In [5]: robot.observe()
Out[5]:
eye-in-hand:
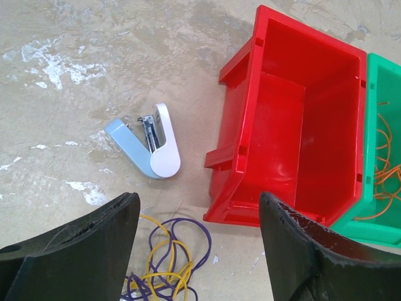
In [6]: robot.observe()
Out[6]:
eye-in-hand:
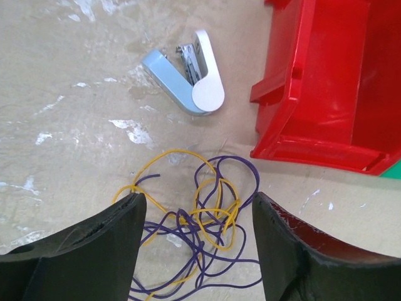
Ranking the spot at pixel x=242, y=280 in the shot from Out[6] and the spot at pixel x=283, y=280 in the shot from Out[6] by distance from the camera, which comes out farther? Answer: The farther one is the spot at pixel x=242, y=280 in the shot from Out[6].
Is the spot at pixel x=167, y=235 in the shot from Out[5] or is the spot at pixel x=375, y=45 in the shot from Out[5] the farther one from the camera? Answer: The spot at pixel x=375, y=45 in the shot from Out[5] is further.
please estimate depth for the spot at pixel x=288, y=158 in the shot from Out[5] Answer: It's 29.5cm away.
